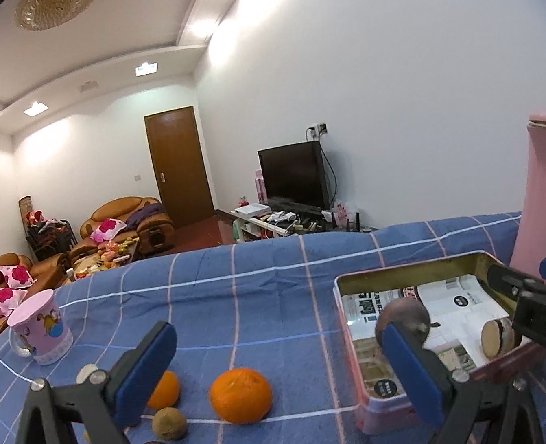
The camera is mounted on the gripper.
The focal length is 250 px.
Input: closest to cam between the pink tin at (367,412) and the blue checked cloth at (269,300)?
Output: The pink tin.
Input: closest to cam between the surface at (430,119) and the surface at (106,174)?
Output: The surface at (430,119).
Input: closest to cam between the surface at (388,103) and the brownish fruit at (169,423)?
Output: The brownish fruit at (169,423).
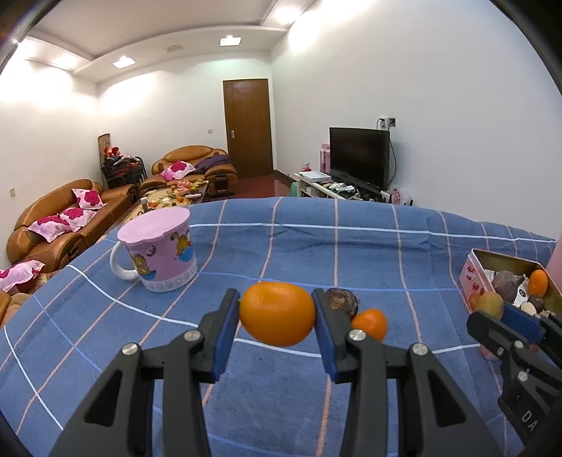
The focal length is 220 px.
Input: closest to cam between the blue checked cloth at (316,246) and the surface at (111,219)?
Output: The blue checked cloth at (316,246).
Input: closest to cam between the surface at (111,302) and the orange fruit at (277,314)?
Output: The orange fruit at (277,314).
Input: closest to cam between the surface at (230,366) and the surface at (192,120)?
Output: The surface at (230,366).
